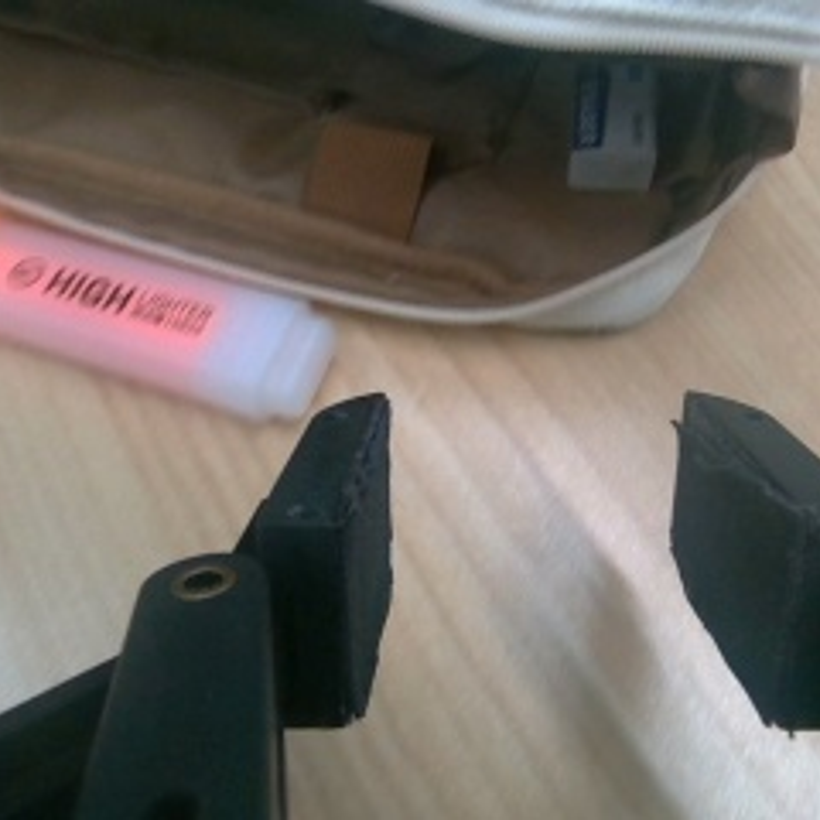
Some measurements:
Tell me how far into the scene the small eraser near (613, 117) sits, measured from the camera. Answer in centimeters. approx. 16 cm
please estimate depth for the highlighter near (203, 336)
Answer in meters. approx. 0.14 m
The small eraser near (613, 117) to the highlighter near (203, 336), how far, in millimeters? approx. 97 mm
